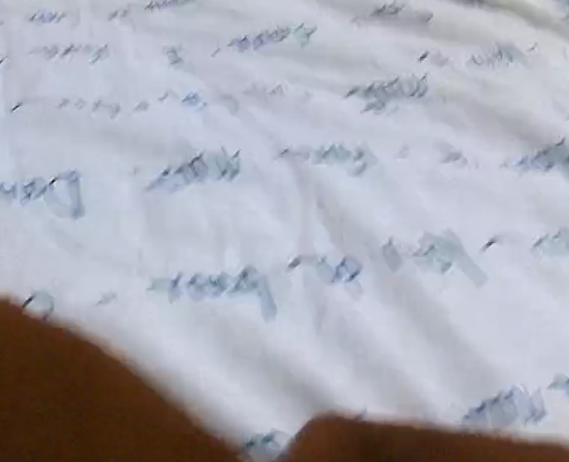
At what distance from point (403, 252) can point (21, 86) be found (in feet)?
0.664

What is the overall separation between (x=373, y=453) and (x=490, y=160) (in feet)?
0.580

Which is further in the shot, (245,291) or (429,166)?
(429,166)

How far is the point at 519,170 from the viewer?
0.908 feet

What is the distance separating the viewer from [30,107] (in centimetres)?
27.2

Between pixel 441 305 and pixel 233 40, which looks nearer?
pixel 441 305

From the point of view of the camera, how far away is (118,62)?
31.7cm

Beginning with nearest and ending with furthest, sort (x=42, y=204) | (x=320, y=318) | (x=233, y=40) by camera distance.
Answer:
(x=320, y=318) → (x=42, y=204) → (x=233, y=40)

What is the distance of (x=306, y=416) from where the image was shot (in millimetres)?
158

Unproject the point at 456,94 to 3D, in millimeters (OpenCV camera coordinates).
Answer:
(96, -76, 329)

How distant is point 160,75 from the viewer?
307 millimetres

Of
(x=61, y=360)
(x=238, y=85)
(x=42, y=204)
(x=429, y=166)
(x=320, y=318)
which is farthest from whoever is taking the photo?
(x=238, y=85)

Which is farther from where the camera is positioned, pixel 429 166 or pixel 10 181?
pixel 429 166

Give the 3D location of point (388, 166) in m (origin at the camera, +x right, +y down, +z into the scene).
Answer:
(0.044, -0.028, 0.263)

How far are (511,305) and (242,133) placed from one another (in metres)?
0.135

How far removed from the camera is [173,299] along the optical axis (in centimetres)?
18.8

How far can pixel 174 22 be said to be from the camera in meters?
0.366

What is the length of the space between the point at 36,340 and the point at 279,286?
7.7cm

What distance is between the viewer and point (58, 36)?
33.8cm

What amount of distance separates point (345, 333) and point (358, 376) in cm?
1.7

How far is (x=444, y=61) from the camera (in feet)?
1.191

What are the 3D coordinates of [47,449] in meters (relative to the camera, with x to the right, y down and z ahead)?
(-0.056, 0.051, 0.133)

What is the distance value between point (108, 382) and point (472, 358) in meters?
0.108
